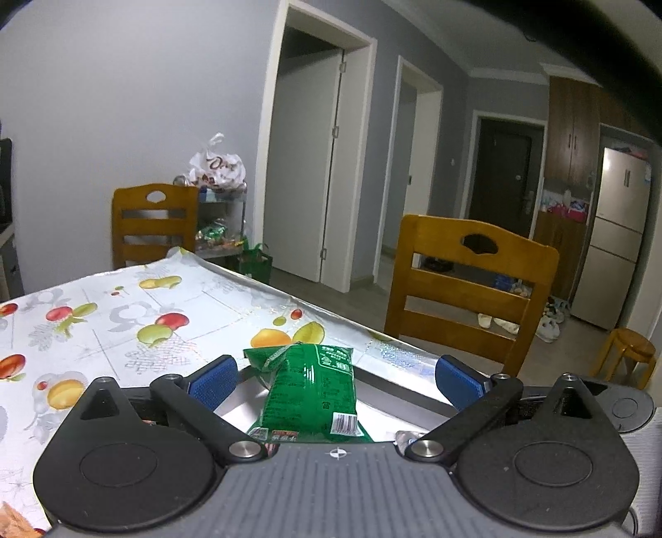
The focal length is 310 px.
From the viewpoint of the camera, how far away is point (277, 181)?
2659 millimetres

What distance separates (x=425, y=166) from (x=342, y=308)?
6.213 feet

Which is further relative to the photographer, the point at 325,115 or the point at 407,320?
the point at 325,115

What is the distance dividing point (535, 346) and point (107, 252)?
2734mm

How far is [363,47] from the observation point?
1.906m

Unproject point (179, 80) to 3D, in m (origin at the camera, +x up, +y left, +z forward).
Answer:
(0.948, 0.744, 1.070)

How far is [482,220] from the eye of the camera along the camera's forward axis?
11.851 ft

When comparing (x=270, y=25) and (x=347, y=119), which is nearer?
(x=270, y=25)

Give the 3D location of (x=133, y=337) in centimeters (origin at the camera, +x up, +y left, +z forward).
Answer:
(-7.5, 28.3, 35.5)

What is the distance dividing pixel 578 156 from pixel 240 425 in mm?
3638

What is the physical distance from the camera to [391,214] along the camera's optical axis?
3086 millimetres

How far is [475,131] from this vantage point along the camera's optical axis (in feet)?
10.812

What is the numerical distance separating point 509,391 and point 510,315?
2.390ft

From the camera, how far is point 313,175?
8.065 feet

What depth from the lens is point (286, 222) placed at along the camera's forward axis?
2727 mm

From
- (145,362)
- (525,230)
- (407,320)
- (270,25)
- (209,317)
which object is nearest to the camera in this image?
(145,362)

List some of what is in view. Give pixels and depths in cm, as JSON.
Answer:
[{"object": "white tray", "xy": [231, 408], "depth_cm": 26.6}, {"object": "green snack bag", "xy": [307, 394], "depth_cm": 21.7}]

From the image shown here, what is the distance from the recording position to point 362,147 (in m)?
2.193
